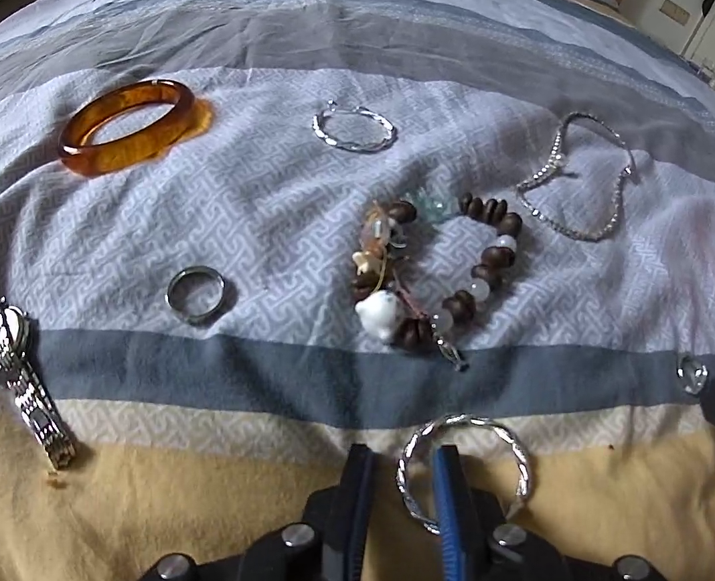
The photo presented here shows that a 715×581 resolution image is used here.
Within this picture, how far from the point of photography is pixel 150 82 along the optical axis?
19.1 cm

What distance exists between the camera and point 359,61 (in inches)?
9.24

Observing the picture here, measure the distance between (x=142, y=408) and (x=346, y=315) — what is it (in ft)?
0.217

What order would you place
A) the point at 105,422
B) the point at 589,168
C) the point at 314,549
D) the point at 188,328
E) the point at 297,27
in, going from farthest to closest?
the point at 297,27 > the point at 589,168 > the point at 188,328 > the point at 105,422 > the point at 314,549

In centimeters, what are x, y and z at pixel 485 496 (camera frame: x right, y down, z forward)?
(3.0, 4.8, 8.5)

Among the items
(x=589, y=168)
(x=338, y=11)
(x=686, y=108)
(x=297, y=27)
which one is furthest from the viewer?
(x=686, y=108)

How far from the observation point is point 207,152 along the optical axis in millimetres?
163

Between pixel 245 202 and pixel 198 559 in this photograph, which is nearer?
pixel 198 559

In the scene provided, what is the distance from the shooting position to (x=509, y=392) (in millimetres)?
114

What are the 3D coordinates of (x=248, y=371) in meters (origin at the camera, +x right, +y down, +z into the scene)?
(-0.031, 0.022, 0.110)

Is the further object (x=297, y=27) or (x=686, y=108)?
(x=686, y=108)

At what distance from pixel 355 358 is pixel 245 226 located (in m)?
0.062

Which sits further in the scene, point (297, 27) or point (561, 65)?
point (561, 65)

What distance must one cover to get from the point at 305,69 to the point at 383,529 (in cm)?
23.5

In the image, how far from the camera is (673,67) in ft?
1.970

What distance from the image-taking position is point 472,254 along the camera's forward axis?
0.469 feet

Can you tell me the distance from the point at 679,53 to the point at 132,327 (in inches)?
91.12

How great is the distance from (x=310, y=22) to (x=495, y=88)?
0.511 ft

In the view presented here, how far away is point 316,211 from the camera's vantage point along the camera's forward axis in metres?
0.146

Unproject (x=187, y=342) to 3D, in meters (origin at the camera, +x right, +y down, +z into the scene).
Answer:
(-0.051, 0.014, 0.114)

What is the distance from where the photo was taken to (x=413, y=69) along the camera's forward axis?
23.7cm

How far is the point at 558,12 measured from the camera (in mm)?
572
